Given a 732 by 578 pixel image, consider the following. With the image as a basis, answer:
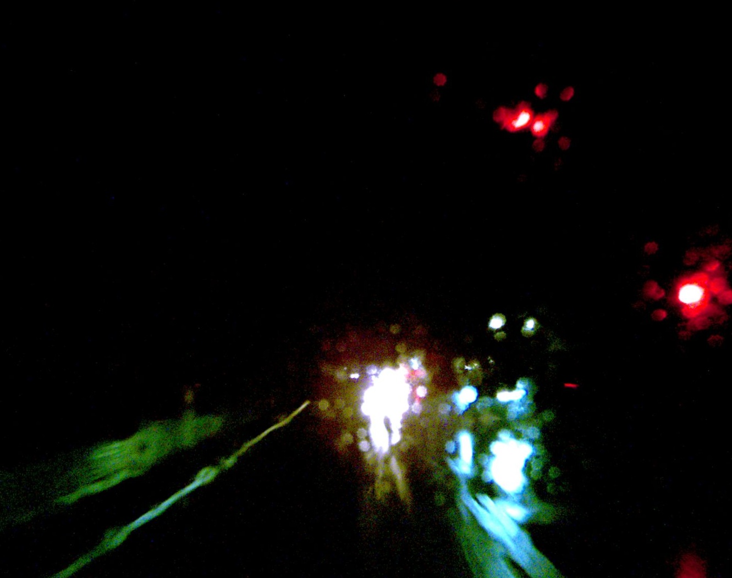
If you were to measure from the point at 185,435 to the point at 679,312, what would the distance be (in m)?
10.2

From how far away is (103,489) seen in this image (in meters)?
5.78

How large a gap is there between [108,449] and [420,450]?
6.04 m

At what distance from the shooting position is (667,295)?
3477cm

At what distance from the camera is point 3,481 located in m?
4.20

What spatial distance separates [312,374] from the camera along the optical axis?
60.2 metres

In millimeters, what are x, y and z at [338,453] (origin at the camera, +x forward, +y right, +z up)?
(9856, -563, -3312)

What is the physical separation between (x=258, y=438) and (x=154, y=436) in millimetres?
4432

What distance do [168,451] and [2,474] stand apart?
12.2 ft

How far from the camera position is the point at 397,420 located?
16.0m

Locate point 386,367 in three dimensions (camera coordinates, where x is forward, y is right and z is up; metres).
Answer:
(47.51, 1.93, -7.43)

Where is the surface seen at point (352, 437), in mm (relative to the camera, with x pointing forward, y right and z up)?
(12193, -336, -3677)

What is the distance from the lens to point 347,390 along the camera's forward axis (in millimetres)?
36682

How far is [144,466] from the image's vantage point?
22.6 feet

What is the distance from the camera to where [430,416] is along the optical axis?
5063cm

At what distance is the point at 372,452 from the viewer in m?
9.78

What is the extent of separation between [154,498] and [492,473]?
5.04 m
